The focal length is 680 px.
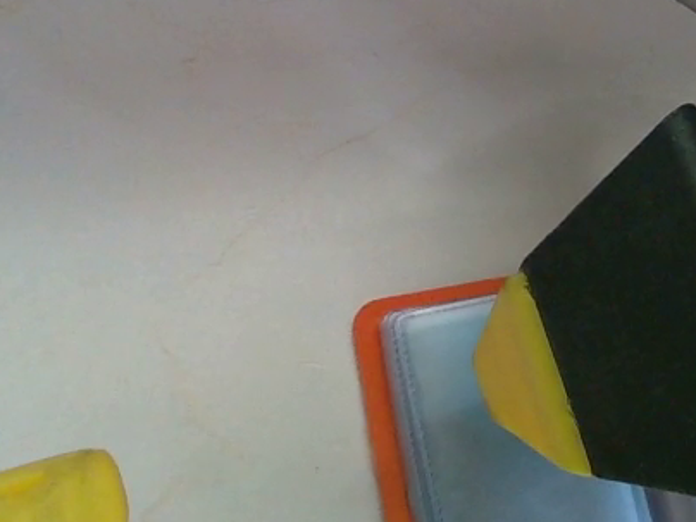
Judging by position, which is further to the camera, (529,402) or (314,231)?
(314,231)

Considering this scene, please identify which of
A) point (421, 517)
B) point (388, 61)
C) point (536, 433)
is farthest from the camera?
point (388, 61)

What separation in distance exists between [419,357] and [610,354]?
7.7 centimetres

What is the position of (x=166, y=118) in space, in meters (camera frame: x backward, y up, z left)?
(-0.186, 0.039, 0.049)

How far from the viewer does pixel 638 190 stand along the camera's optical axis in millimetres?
100

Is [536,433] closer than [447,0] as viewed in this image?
Yes

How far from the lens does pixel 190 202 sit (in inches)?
7.17

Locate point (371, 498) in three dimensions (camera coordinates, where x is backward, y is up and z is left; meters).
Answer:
(-0.174, -0.060, -0.006)

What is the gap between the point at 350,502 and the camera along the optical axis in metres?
0.17

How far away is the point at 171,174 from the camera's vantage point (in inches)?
7.21

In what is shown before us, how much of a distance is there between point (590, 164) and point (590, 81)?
0.089 feet

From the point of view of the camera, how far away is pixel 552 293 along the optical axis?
0.379ft

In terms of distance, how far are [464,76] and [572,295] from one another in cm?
10.5

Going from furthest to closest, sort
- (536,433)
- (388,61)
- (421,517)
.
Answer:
(388,61), (421,517), (536,433)

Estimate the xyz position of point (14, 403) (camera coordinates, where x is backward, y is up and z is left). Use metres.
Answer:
(-0.169, -0.034, 0.079)

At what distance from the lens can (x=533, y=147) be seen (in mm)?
196

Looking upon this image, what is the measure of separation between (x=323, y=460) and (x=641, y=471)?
0.295 ft

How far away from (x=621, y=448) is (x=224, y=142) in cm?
12.7

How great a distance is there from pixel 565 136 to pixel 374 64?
0.200 feet

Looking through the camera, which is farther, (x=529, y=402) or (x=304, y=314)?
(x=304, y=314)

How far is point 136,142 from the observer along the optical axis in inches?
7.23

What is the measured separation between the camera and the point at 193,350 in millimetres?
176

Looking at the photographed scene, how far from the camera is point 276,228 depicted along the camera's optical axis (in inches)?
7.22
